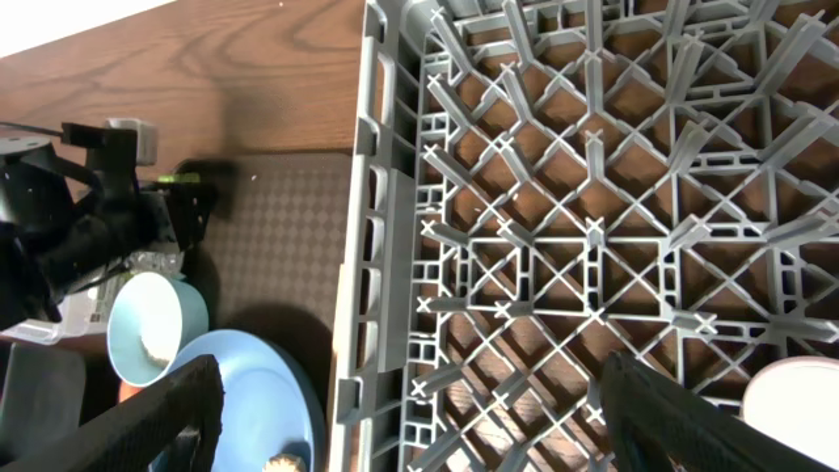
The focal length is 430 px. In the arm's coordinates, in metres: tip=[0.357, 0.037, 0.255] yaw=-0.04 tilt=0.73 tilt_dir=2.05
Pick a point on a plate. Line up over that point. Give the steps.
Plate: pixel (272, 413)
Going straight down, the gripper lands at: (550, 338)
Offset right in the picture ≈ -0.269 m
Offset up in the picture ≈ -0.081 m
Picture right, in the arm's axes = (cos(yaw), sin(yaw)) = (cos(-0.04), sin(-0.04)) = (0.999, -0.040)
Picture up, in the arm's axes = (-sin(yaw), cos(yaw)) = (0.040, 0.999)
Move = offset right · picture right + offset up · picture up = -0.269 · (0.999, -0.040) + (-0.081) · (0.040, 0.999) = (-0.272, -0.070) m
Target = tip + move = (0.357, 0.037) + (-0.272, -0.070) = (0.085, -0.033) m
Distance to move = √((-0.272)² + (-0.070)²) = 0.281 m
Lined up already (within 0.02 m)? 0.281 ≥ 0.02, so no
